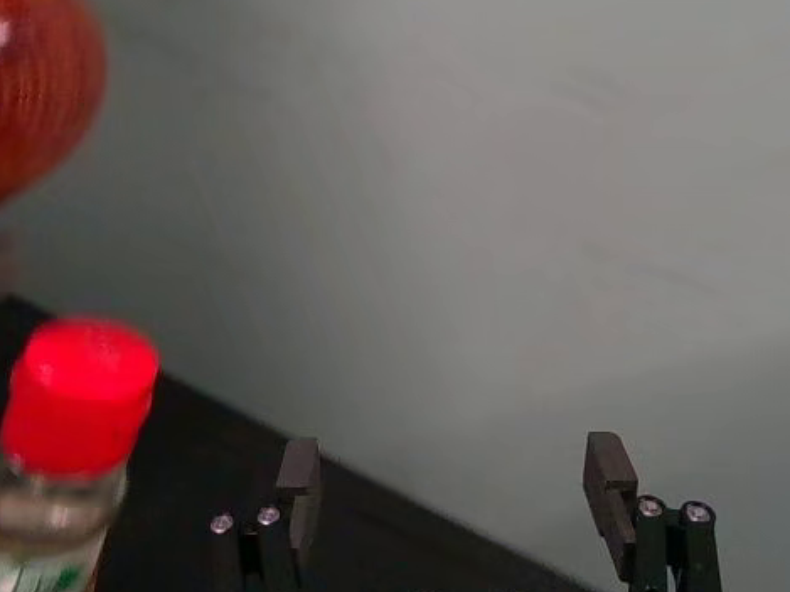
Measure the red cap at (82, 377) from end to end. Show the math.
Real size ≈ 3.6 cm
Edge pixels: (64, 472), (94, 321)
Apparent size = √((94 - 64)² + (472 - 321)²) = 154 px
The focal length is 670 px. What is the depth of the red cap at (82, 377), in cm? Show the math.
Distance = focal length × real size / apparent size = 670 × 3.6 / 154 = 15.7 cm
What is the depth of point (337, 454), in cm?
76.3
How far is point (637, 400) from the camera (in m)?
0.684
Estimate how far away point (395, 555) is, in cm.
35.7
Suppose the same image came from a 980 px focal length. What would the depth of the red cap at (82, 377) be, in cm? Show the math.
Distance = focal length × real size / apparent size = 980 × 3.6 / 154 = 22.9 cm
